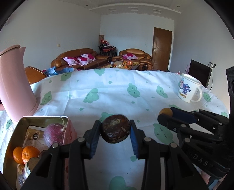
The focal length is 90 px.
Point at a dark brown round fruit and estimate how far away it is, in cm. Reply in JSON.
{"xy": [115, 130], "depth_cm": 9.6}
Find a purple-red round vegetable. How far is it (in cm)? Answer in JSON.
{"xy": [54, 136], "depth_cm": 10.6}
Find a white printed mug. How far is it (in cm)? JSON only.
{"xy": [188, 90], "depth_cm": 25.2}
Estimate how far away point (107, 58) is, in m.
3.149
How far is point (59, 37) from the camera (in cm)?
181.8
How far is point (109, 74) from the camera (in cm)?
32.3
